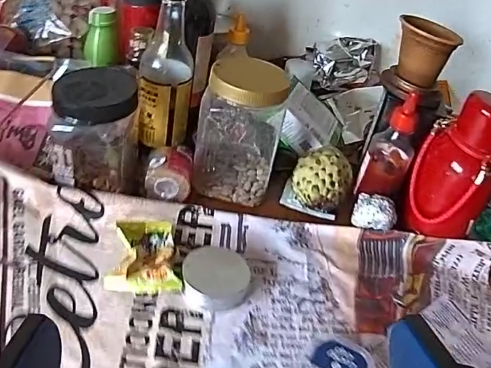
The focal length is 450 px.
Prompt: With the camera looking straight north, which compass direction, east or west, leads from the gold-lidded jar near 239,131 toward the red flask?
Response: east

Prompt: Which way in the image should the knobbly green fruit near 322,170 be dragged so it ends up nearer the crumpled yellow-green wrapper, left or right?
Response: left

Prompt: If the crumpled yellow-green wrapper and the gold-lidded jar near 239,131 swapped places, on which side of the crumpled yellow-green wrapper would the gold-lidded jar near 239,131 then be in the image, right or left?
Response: left

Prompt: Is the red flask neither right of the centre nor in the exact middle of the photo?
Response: no

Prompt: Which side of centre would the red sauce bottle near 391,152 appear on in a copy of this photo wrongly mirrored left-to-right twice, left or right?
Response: right

